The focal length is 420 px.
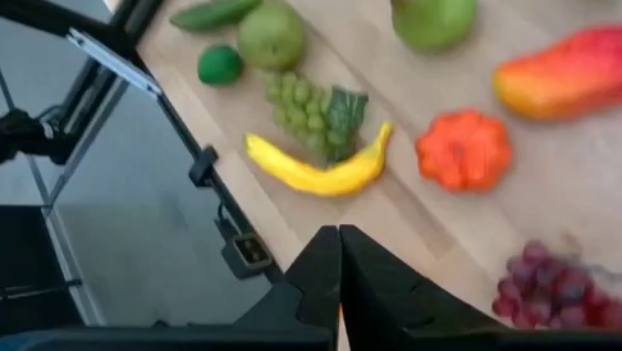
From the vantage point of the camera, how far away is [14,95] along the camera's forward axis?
266.2 centimetres

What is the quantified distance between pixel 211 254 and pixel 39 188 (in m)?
1.419

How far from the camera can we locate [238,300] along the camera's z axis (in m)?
1.601

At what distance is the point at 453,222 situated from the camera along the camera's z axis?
0.407 metres

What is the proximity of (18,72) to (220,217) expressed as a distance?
2.883 metres

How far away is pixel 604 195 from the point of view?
347 millimetres

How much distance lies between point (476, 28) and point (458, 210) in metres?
0.177

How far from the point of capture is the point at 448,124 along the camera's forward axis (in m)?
0.360

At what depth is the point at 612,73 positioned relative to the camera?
12.02 inches

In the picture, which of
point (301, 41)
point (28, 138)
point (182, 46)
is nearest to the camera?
point (301, 41)

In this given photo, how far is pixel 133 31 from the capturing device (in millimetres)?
665

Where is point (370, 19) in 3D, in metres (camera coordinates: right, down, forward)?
(0.066, -0.174, 0.464)

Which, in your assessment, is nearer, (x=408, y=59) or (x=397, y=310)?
(x=397, y=310)

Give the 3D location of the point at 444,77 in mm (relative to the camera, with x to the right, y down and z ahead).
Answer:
(134, -98, 418)

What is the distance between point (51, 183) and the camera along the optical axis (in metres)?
2.369

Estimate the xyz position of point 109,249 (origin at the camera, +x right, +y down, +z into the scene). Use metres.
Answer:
(-1.025, 0.374, 2.064)

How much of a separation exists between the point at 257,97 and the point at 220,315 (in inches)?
52.08

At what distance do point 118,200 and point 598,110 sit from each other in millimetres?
2084

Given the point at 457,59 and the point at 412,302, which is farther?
the point at 457,59

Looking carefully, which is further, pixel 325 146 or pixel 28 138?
pixel 28 138

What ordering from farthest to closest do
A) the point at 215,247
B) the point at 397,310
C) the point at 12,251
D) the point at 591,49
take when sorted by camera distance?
1. the point at 12,251
2. the point at 215,247
3. the point at 591,49
4. the point at 397,310

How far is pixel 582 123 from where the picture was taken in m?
0.357

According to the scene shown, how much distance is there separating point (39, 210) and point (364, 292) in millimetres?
2712
